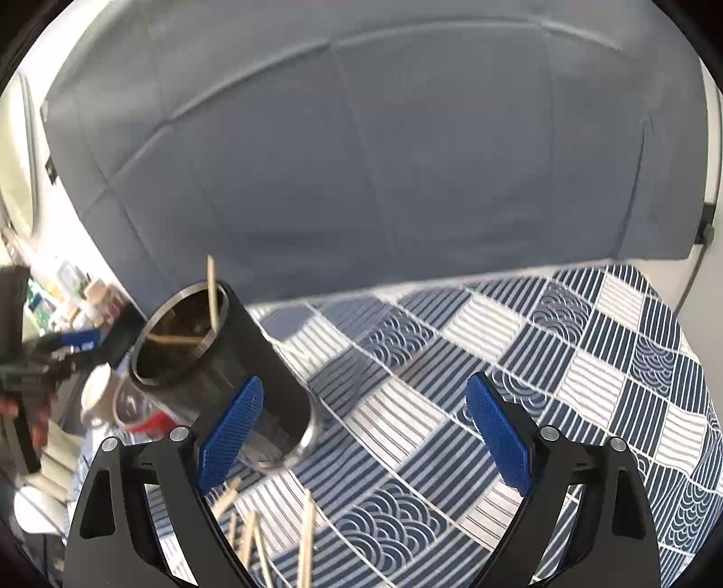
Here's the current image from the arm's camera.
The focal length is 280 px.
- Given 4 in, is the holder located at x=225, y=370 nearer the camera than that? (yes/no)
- No.
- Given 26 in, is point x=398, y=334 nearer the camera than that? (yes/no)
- Yes.
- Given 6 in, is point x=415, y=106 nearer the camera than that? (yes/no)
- No.
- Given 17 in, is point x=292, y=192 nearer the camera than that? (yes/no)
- Yes.
